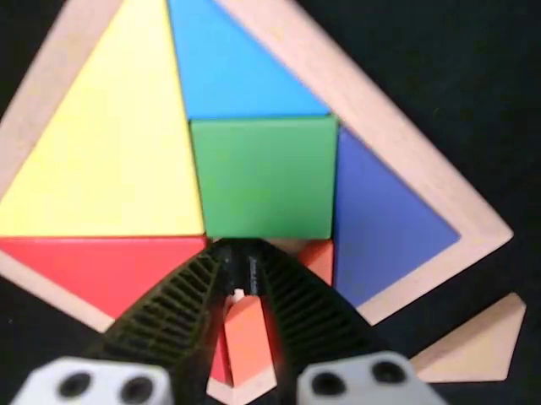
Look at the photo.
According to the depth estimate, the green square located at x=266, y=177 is 114 mm from the camera.
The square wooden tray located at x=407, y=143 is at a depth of 107 mm.
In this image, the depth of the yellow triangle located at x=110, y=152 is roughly 113 mm.
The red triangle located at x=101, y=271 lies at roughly 134 mm from the camera.
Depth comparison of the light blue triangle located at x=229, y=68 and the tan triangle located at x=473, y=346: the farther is the tan triangle.
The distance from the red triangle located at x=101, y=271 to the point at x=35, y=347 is 59 mm.
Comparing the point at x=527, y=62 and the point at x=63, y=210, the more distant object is the point at x=63, y=210.
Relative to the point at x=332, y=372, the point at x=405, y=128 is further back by 29 mm.
